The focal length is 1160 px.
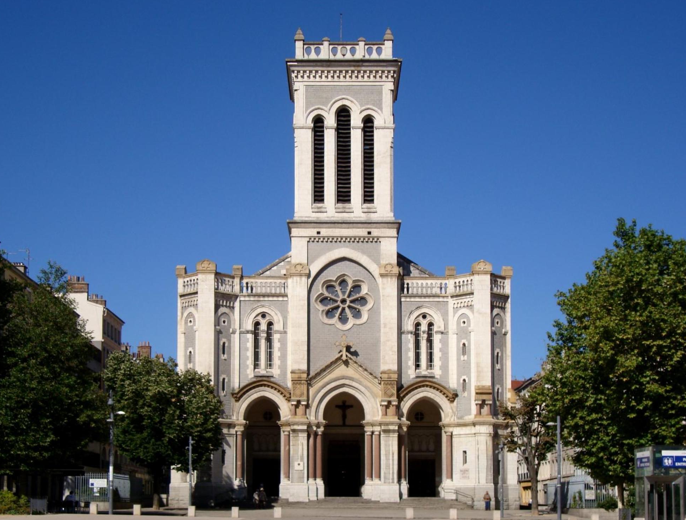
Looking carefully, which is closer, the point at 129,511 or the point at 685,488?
the point at 685,488

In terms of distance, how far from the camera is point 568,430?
58713mm

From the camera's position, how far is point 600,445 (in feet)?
182

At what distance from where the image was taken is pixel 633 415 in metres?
53.8

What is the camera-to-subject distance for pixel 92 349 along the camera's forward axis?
67.4 meters

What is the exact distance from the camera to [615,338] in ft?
177

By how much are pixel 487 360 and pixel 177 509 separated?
22.6 metres

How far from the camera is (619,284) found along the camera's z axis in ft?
181

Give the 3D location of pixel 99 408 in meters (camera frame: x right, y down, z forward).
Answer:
(-13.18, 8.02, 63.00)

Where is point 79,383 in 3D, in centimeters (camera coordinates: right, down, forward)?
(-1434, 672, 6341)

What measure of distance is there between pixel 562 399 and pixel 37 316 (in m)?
28.1

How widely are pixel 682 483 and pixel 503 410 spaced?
26837 millimetres

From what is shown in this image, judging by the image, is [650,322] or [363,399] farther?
[363,399]

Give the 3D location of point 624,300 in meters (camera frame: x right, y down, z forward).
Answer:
(13.47, 1.96, 55.70)

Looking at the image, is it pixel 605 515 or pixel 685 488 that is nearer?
pixel 685 488

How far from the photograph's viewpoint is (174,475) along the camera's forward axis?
7735 cm

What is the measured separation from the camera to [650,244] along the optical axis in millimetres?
57289

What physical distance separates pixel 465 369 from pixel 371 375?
6.55 m

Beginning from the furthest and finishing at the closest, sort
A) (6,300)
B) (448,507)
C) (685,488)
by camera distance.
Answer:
(448,507) → (6,300) → (685,488)

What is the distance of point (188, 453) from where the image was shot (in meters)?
70.6

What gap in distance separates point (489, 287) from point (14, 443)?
35101mm

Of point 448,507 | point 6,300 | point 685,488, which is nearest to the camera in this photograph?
point 685,488

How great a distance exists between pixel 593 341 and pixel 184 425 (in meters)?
27.2
